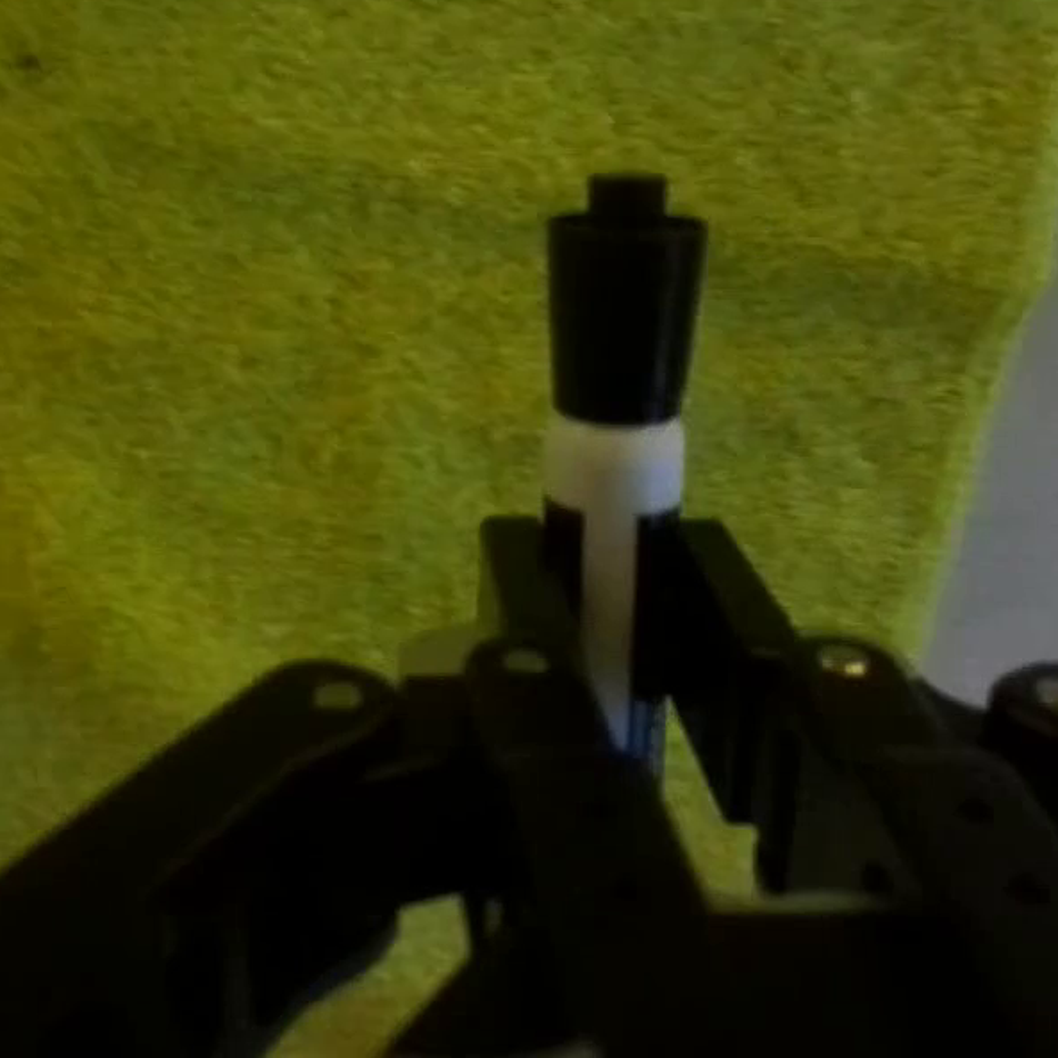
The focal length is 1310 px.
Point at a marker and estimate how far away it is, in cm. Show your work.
Position in the image: (623, 248)
Edges: (544, 461), (681, 472)
Size in pixels = √((681 − 544)² + (472 − 461)²) = 137 px
True size ≈ 1.6 cm
Distance = focal length × true size ÷ size in pixels = 1310 × 1.6 ÷ 137 = 15.3 cm
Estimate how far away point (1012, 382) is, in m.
0.217
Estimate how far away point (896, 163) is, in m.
0.206
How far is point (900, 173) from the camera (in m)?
0.206
